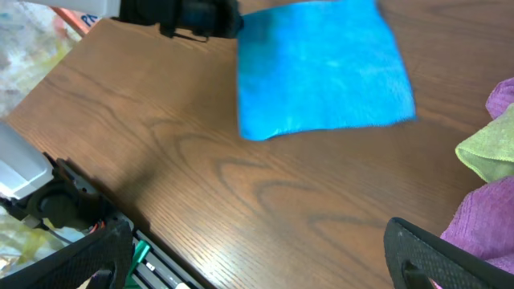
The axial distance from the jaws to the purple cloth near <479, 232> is 17 centimetres.
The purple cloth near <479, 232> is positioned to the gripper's right.
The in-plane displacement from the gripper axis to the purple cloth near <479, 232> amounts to 27 centimetres to the right and 16 centimetres down.
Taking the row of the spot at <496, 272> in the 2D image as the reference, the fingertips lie above it.
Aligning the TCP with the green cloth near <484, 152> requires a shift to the right.
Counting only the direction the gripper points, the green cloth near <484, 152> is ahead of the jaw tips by 23 centimetres.
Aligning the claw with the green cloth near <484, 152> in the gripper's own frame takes 30 centimetres to the right and 8 centimetres down.
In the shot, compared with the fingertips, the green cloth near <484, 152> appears higher.
